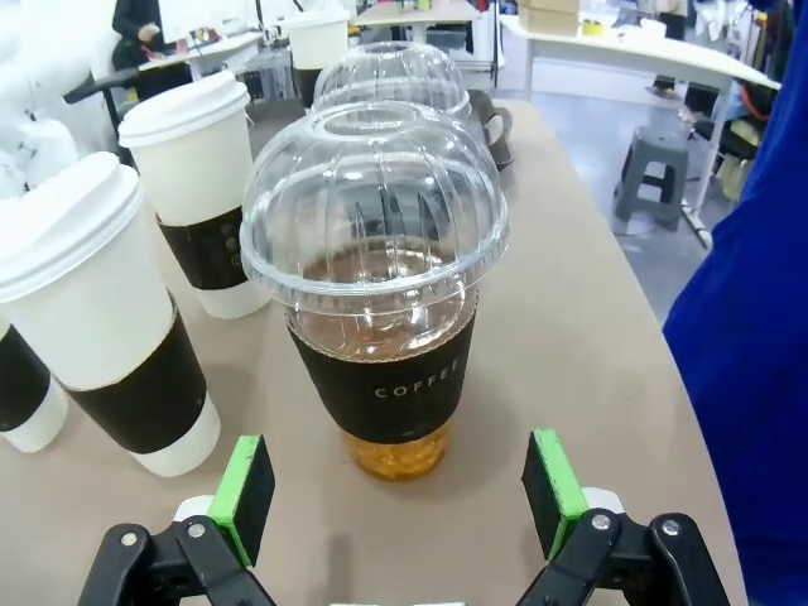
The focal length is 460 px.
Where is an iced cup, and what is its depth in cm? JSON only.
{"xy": [374, 226], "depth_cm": 12.3}
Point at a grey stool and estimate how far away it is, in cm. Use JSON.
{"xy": [652, 145], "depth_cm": 173.9}
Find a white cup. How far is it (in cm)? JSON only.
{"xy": [186, 138], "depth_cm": 22.5}
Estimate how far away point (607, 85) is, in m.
3.710
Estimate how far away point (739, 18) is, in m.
2.443
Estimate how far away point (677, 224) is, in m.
1.935
